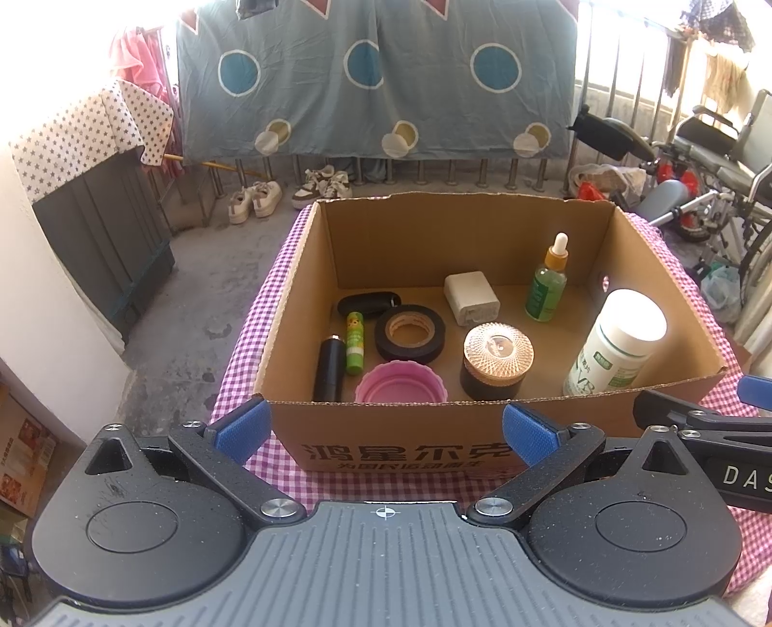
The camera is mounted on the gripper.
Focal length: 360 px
I'm about to grab the black tape roll at (424, 351). How wide is it? Roughly is fine. Write numbers in words. Answer: six centimetres
Quick one: depth of the cardboard box at (403, 242)? Roughly is fine. Write numbers in words. Answer: thirty-four centimetres
Tell me which of the black tape roll at (424, 351) and the pink checked cloth is more distant from the lens. Answer: the black tape roll
